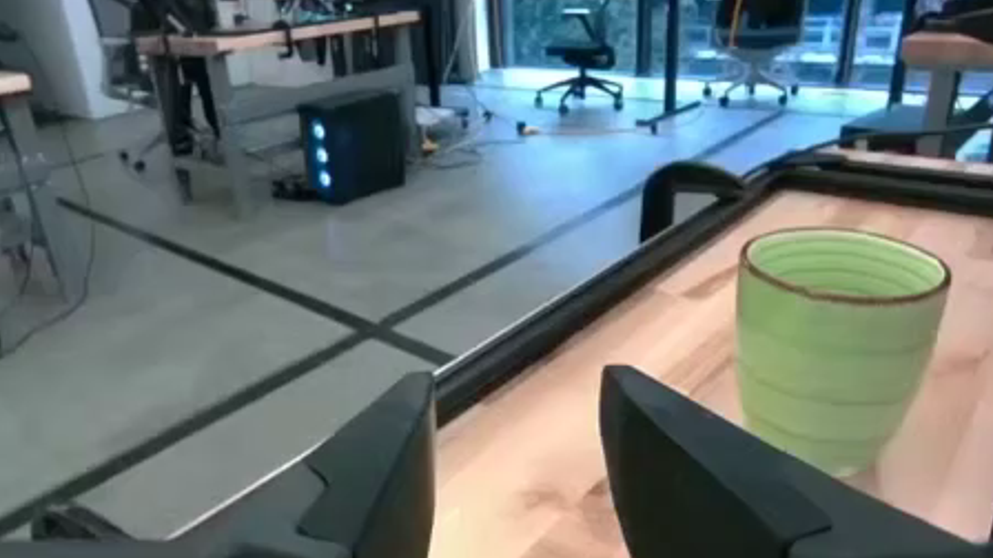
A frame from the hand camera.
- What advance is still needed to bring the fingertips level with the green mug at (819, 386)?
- Roughly 18.7 centimeters ahead of the tips.
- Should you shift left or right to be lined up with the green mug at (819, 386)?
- It's right for the green mug at (819, 386).
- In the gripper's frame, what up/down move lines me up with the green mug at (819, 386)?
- Go 10.0 centimeters down.
